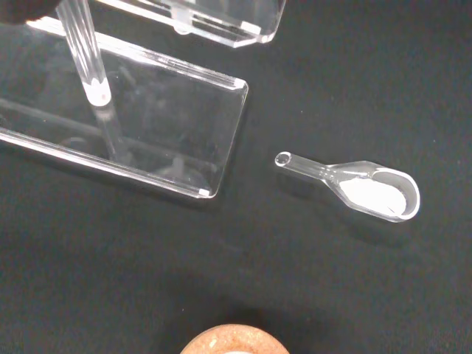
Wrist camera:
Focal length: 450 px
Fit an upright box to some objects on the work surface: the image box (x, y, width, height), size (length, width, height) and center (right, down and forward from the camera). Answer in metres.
1. glass weighing funnel: [275, 152, 145, 71], [0.104, 0.032, 0.025], [0.080, 0.005, 0.320] m

